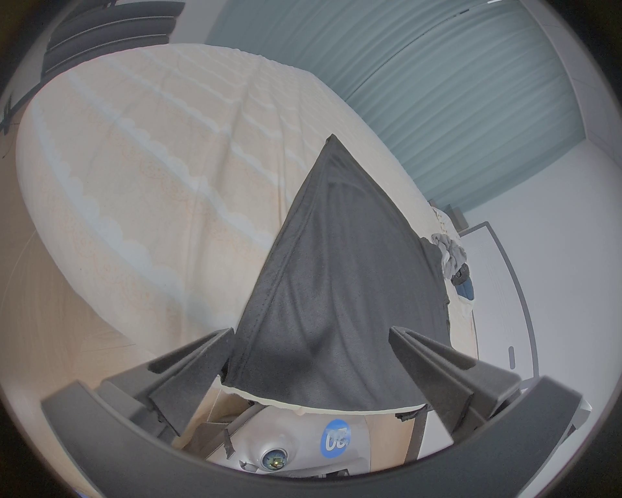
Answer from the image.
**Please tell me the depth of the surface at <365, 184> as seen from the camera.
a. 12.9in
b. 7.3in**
a

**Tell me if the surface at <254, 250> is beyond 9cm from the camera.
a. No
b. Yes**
b

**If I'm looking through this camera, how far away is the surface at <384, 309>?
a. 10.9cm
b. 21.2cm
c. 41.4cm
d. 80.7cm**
b

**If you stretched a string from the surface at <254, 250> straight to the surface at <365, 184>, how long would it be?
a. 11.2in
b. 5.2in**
a

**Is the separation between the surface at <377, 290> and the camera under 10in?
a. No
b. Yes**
b

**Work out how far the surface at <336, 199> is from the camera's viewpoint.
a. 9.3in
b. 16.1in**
a

